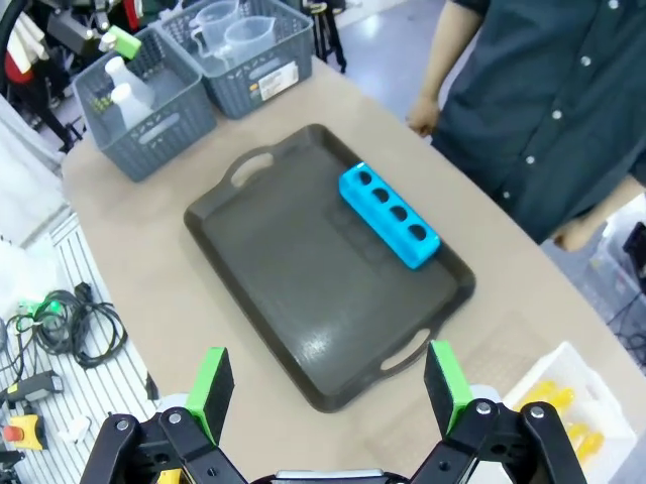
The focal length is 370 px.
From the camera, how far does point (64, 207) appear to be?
169.3cm

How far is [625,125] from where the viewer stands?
0.37 metres

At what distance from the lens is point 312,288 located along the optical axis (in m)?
0.53

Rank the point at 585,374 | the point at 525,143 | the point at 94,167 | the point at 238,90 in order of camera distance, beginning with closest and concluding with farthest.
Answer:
the point at 585,374 → the point at 525,143 → the point at 238,90 → the point at 94,167

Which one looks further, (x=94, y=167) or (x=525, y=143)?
(x=94, y=167)

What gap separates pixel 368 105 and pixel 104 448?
2.243 feet

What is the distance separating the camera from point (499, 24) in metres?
0.44

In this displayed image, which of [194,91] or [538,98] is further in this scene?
[194,91]

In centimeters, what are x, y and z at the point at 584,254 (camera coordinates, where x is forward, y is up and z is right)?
(137.3, -2.6, 119.0)

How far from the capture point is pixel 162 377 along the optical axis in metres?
0.50

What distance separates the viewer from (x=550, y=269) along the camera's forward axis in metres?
0.51

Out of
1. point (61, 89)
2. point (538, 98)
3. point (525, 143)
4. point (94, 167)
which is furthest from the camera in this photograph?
point (61, 89)

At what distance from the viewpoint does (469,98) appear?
1.877 ft

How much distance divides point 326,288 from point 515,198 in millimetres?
378

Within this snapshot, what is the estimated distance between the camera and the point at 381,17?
2.19 metres

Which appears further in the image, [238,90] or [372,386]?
[238,90]

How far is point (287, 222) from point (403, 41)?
6.730ft

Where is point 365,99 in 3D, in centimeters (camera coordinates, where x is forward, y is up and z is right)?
(66.6, 28.9, 8.2)

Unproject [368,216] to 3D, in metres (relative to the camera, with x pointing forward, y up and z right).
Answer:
(0.534, 0.048, 0.067)

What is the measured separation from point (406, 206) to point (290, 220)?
7.21 inches

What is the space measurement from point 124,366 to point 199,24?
0.73 m

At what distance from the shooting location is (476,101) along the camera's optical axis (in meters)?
0.56

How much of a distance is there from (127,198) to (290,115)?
350 mm
